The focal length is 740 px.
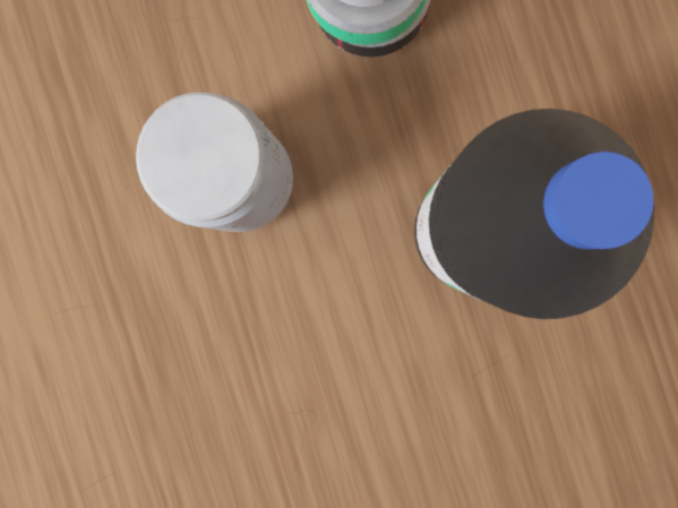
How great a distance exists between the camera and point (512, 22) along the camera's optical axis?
539 mm

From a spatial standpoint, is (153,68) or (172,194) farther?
(153,68)

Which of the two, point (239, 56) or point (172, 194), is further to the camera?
point (239, 56)

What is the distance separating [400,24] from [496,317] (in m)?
0.217

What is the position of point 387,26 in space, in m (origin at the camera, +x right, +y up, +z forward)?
(0.031, 0.146, 0.477)

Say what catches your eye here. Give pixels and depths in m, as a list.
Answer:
- jar (213, 164): 0.420 m
- bottle (539, 215): 0.253 m

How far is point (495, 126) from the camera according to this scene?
30.6 centimetres

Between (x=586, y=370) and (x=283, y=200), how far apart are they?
25.1cm

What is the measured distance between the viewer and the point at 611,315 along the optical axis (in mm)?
535

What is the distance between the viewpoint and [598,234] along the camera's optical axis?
9.05 inches

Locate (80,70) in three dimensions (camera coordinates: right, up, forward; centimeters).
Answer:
(-19.3, 13.7, 55.6)

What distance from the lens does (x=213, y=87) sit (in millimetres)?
551

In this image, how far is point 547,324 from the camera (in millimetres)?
538

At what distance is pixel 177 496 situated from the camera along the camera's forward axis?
55.2cm

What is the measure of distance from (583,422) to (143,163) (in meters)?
0.356

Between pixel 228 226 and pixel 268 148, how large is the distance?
0.190 feet

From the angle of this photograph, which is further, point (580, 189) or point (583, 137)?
point (583, 137)

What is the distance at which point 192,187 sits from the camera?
0.421 meters
